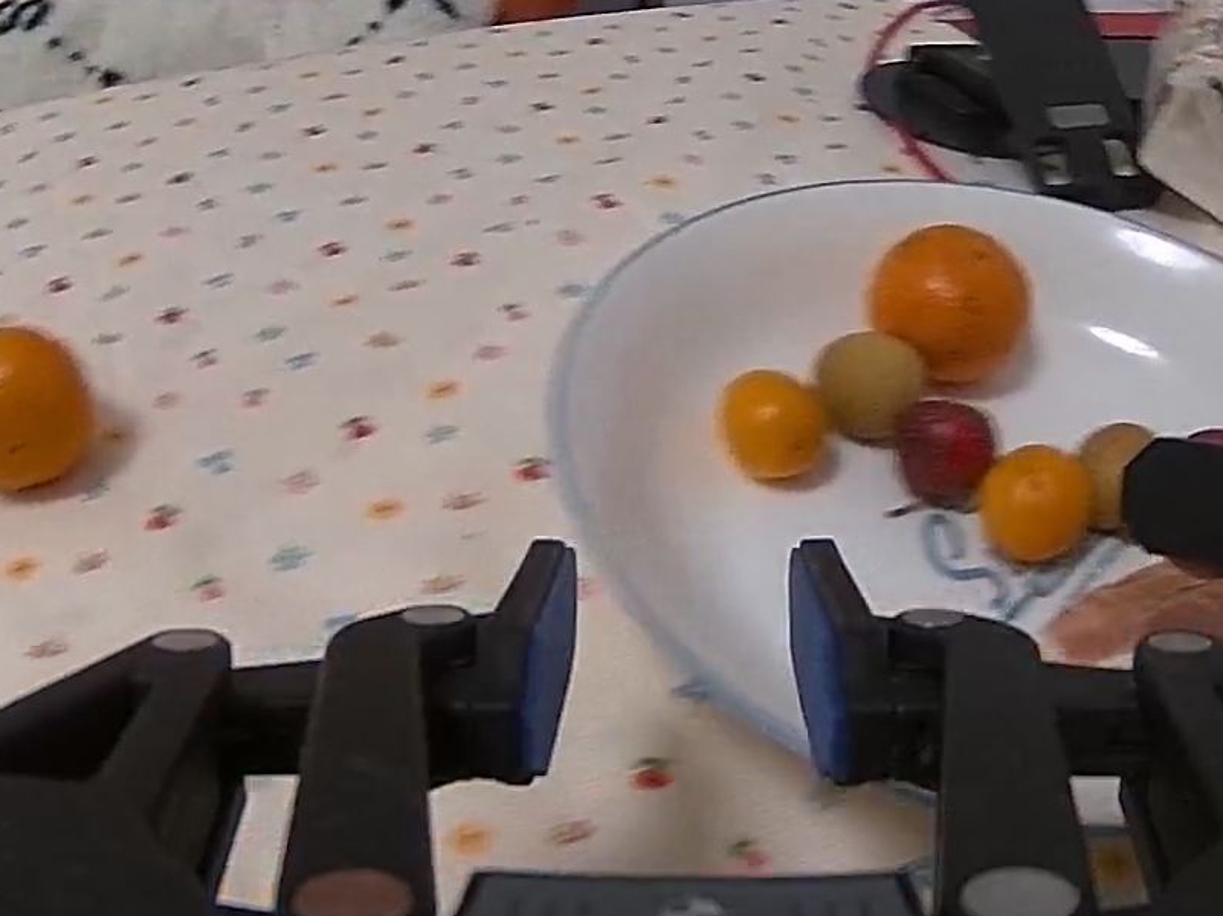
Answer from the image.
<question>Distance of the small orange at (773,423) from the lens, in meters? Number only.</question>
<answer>0.250</answer>
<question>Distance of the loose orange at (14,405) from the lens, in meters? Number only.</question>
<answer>0.225</answer>
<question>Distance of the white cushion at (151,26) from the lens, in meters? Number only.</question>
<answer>0.640</answer>
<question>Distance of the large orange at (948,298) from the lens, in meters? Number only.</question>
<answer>0.274</answer>
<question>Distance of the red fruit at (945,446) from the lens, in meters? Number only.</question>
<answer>0.245</answer>
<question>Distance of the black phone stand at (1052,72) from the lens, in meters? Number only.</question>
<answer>0.409</answer>
